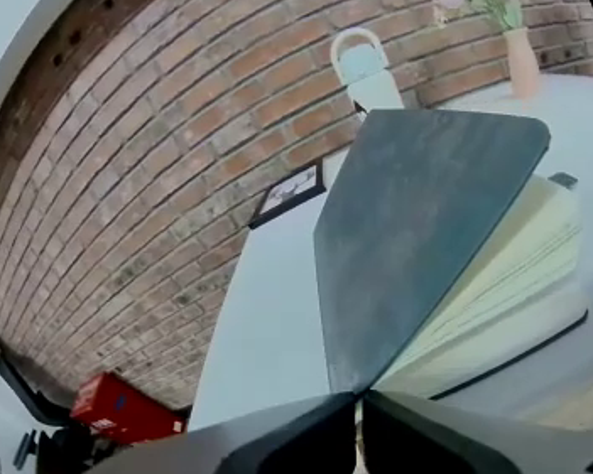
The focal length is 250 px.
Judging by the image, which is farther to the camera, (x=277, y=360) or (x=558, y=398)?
(x=277, y=360)

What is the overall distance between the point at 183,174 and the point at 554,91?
2.730 ft

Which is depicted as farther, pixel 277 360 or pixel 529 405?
pixel 277 360

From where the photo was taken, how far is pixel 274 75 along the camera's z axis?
0.532m

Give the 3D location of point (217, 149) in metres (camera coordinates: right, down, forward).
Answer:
(-0.192, -0.209, 0.612)

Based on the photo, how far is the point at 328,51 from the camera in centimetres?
50.0

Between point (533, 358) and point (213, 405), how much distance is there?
222 millimetres

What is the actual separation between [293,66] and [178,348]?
102.1cm

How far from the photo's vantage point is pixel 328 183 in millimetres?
448

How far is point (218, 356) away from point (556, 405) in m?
0.254

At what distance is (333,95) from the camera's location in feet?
1.785

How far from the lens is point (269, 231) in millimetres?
412

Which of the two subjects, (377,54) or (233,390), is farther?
(377,54)

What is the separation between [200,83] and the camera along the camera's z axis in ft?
1.786

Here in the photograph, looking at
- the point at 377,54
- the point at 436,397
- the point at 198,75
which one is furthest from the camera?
the point at 198,75

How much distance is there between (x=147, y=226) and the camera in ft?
2.335

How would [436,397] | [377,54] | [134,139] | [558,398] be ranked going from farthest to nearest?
[134,139] → [377,54] → [436,397] → [558,398]

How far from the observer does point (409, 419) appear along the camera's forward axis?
0.211 feet

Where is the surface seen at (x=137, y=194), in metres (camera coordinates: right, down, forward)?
(-0.429, -0.118, 0.669)

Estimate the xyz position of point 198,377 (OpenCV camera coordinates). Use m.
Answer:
(-0.463, 0.608, 1.049)

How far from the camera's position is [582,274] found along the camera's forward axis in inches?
3.36

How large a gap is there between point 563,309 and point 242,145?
63.9 cm

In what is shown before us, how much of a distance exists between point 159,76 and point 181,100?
79 millimetres
